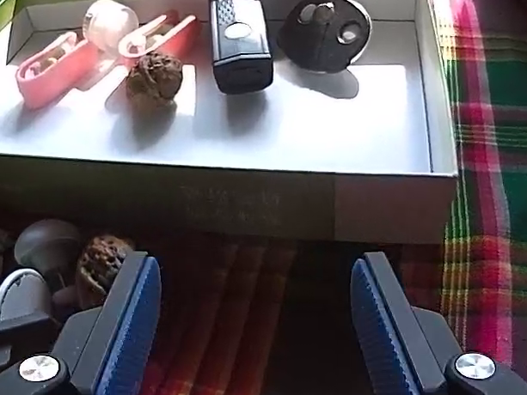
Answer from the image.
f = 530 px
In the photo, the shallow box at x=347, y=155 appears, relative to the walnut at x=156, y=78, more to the right.
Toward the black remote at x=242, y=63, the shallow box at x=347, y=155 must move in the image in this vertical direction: up.
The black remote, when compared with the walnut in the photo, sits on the right.
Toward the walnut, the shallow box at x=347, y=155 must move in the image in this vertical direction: up.
